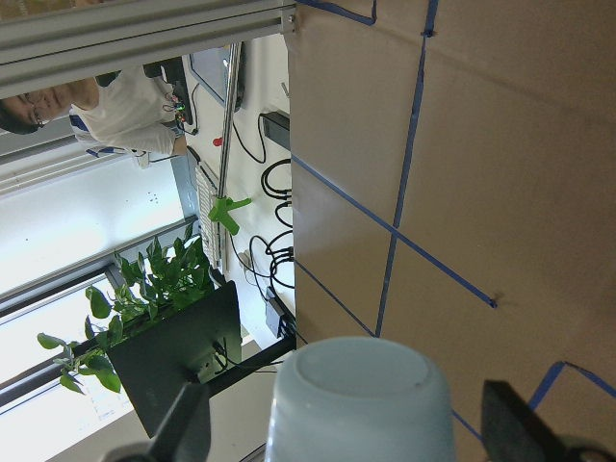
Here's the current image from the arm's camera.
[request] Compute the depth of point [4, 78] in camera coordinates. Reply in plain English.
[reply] I'd estimate 413 mm.
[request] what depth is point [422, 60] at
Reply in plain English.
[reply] Somewhere near 450 mm.
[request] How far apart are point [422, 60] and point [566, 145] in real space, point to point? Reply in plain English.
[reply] That's roughly 164 mm.
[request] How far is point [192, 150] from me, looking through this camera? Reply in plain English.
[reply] 1348 mm from the camera.
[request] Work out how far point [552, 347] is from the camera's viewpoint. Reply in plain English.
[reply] Roughly 462 mm from the viewpoint.
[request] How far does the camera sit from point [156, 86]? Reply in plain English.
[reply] I'd estimate 1490 mm.
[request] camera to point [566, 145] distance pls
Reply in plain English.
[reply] 367 mm from the camera.
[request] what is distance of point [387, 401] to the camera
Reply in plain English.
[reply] About 129 mm from the camera.
